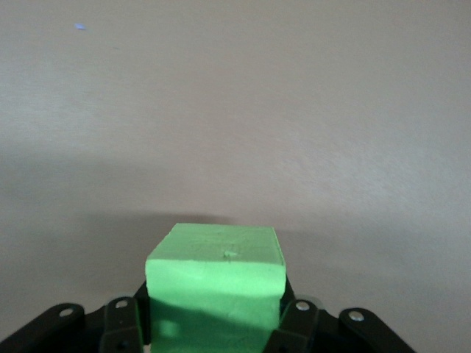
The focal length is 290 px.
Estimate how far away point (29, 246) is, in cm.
21.7
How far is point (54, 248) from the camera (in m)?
0.218
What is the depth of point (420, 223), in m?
0.241
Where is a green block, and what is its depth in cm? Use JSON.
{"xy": [216, 277], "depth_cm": 11.6}
